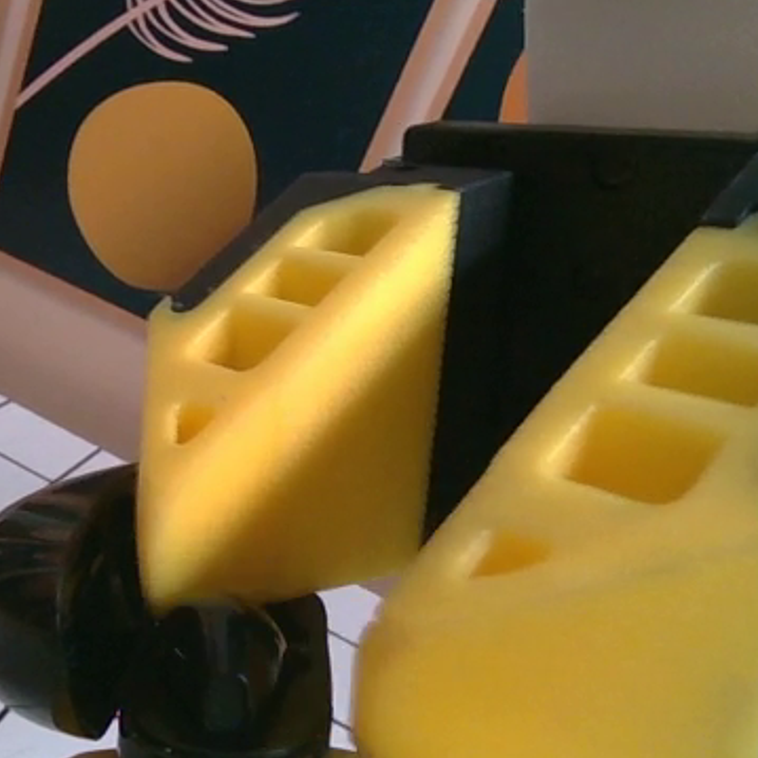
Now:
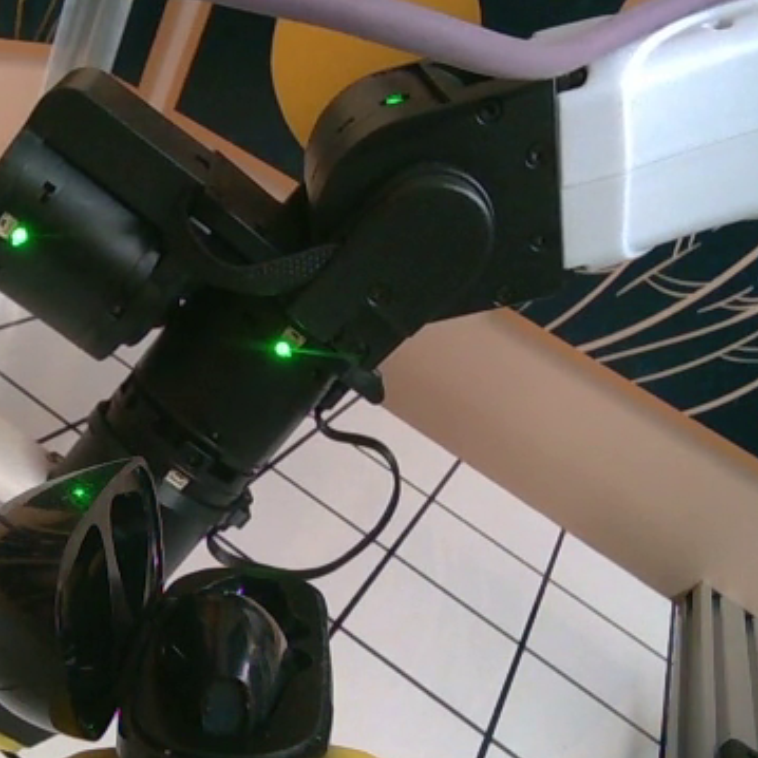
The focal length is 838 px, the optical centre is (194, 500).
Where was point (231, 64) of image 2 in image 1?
[31, 198]
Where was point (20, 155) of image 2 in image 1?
moved
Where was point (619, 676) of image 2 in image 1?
hidden
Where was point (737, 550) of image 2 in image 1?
hidden
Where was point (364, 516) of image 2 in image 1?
hidden
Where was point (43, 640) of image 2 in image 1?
on the gripper
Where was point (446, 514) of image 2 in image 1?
hidden
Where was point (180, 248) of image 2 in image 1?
moved
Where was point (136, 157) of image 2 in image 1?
moved
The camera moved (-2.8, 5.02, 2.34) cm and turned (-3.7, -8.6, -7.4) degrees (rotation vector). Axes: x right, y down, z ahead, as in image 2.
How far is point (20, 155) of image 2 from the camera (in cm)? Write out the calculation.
In image 1: it moved, so can't triangulate
Depth ~ 23.1 cm
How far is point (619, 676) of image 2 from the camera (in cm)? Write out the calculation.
In image 1: hidden, so can't triangulate
Depth ~ 54.7 cm
